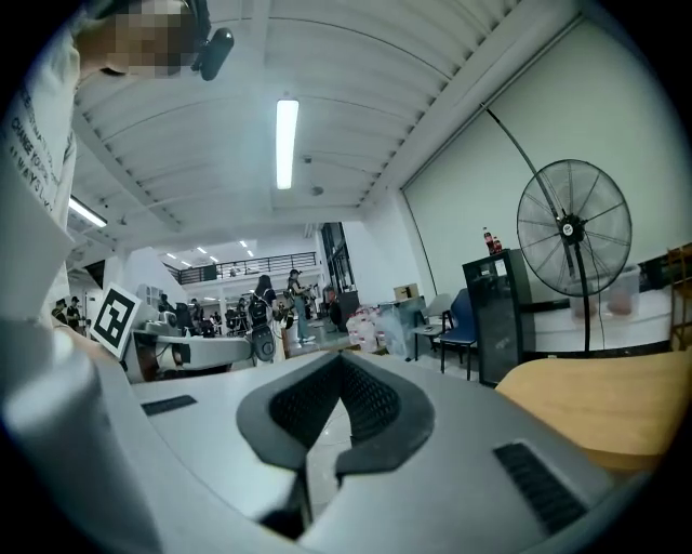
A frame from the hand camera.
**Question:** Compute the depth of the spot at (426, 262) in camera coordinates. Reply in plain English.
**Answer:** In this image, the depth of the spot at (426, 262) is roughly 2.35 m.

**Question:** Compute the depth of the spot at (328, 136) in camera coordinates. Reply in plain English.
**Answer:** In this image, the depth of the spot at (328, 136) is roughly 1.66 m.

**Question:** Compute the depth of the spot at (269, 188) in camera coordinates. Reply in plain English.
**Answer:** In this image, the depth of the spot at (269, 188) is roughly 2.26 m.

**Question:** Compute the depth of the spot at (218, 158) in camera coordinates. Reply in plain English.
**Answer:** In this image, the depth of the spot at (218, 158) is roughly 1.45 m.

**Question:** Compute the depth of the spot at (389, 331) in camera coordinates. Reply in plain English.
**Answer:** In this image, the depth of the spot at (389, 331) is roughly 2.27 m.

